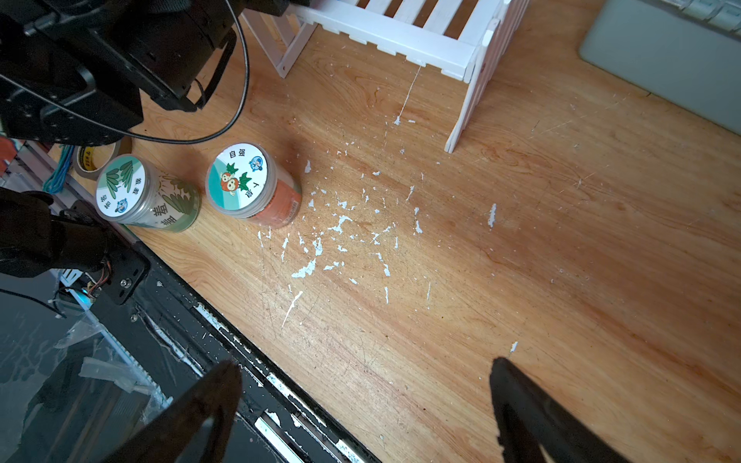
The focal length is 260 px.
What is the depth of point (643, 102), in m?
0.309
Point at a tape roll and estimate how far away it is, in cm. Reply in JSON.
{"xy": [88, 161], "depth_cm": 45.6}
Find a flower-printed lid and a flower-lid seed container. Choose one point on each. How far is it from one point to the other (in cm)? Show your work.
Flower-printed lid: at (237, 176), depth ≈ 29.5 cm
Flower-lid seed container: at (142, 196), depth ≈ 31.8 cm
Gap in the image plane ≈ 13.0 cm
Depth gap = 31.8 − 29.5 = 2.3 cm
Total distance = √(gap in the image plane² + depth gap²) = √(13.0² + 2.3²) = 13.2 cm
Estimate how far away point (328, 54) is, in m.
0.411
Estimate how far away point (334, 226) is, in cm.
35.4
